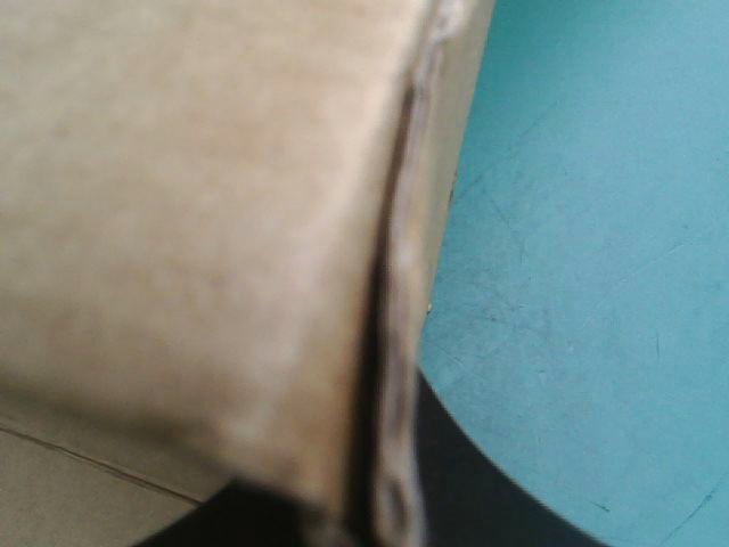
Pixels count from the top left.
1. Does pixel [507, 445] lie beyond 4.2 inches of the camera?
yep
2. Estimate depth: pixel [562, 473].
20 centimetres.
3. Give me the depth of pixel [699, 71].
I'd say 26 centimetres.
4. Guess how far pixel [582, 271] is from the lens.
It's roughly 23 centimetres from the lens.
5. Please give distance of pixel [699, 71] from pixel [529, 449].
roughly 19 centimetres
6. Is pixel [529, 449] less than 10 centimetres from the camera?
nope
